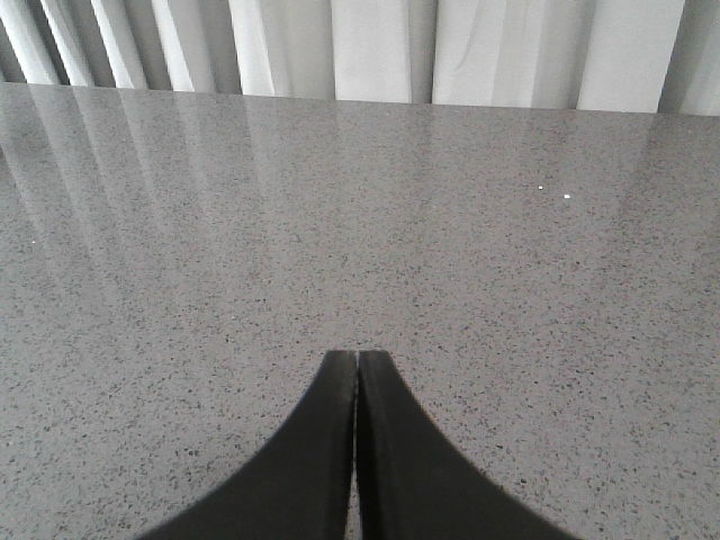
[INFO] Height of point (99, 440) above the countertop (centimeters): 0.0
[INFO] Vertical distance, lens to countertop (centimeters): 30.3
